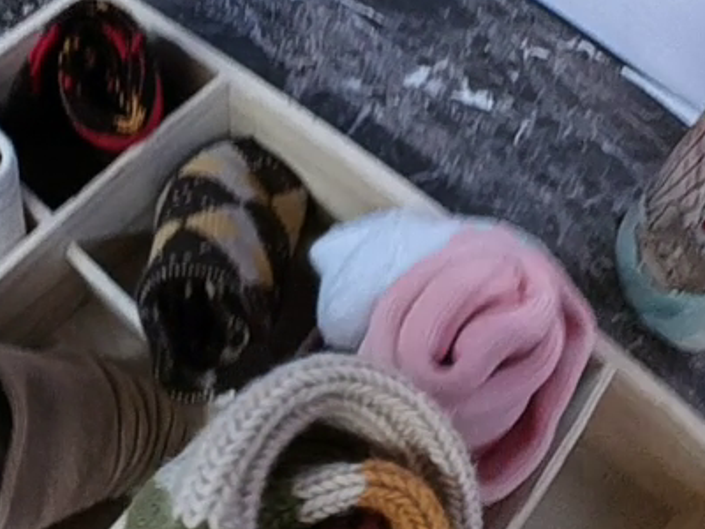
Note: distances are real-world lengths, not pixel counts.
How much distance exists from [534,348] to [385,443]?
4.1 cm

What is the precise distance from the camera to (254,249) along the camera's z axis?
0.494 ft

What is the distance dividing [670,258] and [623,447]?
6.9cm

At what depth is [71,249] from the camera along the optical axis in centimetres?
16.9

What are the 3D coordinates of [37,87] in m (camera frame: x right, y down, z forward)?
(-0.091, -0.051, 0.153)

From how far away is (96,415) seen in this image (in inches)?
5.65

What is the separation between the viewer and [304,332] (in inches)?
6.04

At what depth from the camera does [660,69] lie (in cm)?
31.2

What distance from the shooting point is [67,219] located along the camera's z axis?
16.1cm

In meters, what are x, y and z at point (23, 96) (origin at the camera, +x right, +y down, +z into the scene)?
(-0.094, -0.048, 0.151)

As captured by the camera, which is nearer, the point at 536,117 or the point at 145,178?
the point at 145,178

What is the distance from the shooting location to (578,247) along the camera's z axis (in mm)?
243

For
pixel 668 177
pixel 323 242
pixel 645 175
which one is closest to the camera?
pixel 323 242

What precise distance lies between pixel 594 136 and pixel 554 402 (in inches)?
7.63

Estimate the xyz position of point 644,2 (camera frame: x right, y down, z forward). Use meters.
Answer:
(0.166, -0.142, 0.289)

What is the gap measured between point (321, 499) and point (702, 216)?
0.564 feet

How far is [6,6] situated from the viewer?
259mm

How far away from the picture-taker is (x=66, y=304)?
0.187m

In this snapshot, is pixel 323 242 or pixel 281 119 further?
pixel 281 119

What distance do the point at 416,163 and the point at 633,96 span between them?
0.451 ft

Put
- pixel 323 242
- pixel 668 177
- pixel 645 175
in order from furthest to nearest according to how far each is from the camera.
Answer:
pixel 645 175 > pixel 668 177 > pixel 323 242

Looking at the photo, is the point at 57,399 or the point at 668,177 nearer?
the point at 57,399
